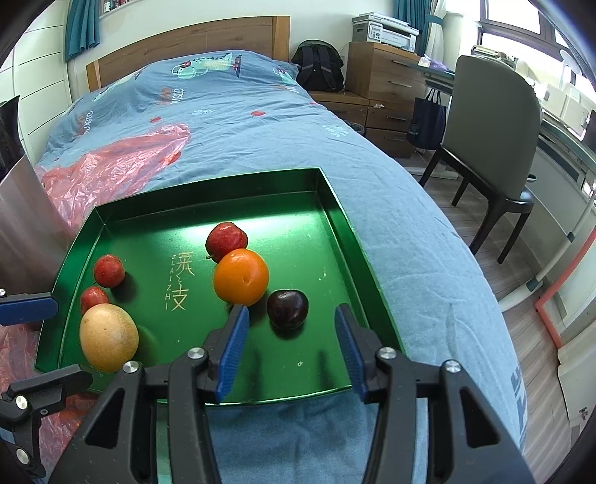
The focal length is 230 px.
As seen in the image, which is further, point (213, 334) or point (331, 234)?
point (331, 234)

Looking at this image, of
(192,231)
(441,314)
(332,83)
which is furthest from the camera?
(332,83)

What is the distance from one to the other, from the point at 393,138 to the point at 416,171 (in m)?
0.289

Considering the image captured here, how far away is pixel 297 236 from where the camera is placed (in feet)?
0.705

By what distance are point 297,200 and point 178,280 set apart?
150 millimetres

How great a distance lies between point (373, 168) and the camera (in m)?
0.309

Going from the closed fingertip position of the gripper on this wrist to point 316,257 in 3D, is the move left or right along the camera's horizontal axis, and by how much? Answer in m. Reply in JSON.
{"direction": "right", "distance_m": 0.021}

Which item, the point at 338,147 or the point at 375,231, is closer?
the point at 375,231

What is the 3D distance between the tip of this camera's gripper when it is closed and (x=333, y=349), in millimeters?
45

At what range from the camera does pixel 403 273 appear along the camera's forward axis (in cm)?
17.8

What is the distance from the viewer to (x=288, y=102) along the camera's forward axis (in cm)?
64.4

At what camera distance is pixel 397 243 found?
20.1 centimetres

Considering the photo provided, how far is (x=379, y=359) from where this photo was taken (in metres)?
0.073

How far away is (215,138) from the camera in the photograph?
0.396 meters

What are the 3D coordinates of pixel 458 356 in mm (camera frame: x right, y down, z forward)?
(126, 80, 124)

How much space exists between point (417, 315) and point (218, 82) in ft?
3.877

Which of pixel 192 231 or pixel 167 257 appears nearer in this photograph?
pixel 167 257

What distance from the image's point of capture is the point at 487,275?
0.777 metres

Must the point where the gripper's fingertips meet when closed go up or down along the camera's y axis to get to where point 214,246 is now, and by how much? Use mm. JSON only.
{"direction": "up", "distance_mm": 39}

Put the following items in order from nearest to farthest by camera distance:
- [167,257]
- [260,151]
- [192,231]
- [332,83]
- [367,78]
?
[167,257]
[192,231]
[260,151]
[367,78]
[332,83]

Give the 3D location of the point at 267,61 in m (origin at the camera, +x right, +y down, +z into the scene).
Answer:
(-0.131, -1.063, 0.967)

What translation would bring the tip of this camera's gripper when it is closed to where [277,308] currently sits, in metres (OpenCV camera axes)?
(-0.010, 0.001, 0.017)

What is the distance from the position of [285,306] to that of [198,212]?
0.158 metres

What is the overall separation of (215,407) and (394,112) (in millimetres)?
1698

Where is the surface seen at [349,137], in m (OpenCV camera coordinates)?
(0.119, -0.226, 0.412)

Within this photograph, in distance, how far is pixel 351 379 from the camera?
8.0 centimetres

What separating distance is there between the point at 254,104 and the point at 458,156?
0.770m
